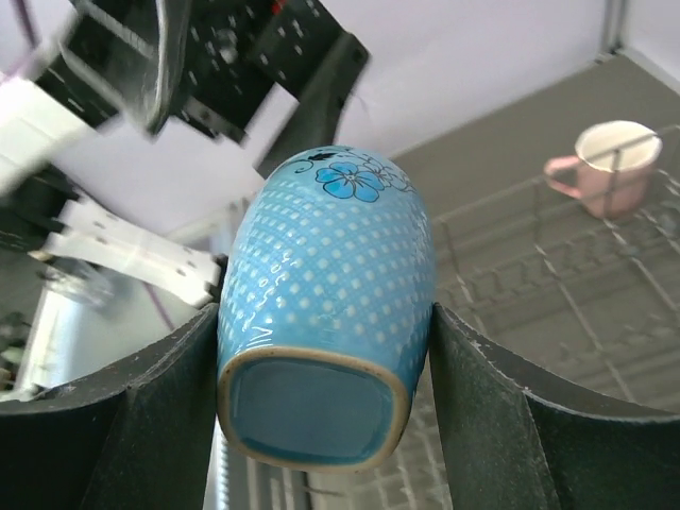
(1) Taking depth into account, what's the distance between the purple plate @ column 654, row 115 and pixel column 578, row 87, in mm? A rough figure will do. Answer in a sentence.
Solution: I'd need a view that shows the purple plate, and this one doesn't.
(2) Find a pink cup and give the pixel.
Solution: column 606, row 165
